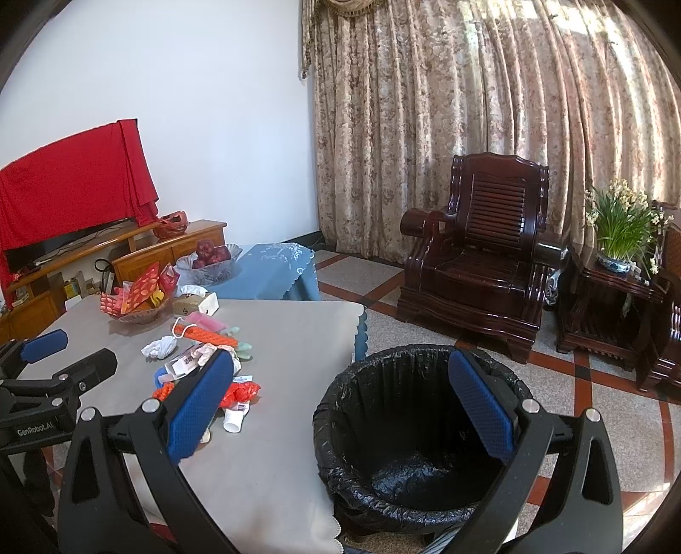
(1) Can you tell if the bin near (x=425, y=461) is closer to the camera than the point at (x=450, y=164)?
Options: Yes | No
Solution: Yes
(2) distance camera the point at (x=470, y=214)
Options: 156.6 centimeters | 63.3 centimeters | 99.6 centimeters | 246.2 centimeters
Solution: 156.6 centimeters
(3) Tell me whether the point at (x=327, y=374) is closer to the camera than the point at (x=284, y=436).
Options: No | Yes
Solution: No
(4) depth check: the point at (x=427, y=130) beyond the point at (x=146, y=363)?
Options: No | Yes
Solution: Yes
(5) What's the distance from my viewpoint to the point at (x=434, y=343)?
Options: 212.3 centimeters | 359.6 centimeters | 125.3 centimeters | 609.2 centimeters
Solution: 125.3 centimeters
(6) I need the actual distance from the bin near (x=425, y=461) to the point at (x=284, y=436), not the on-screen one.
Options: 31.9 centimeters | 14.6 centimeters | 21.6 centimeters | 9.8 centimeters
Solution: 31.9 centimeters
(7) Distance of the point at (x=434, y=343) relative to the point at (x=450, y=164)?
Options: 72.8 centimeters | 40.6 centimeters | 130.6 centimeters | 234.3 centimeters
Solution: 130.6 centimeters
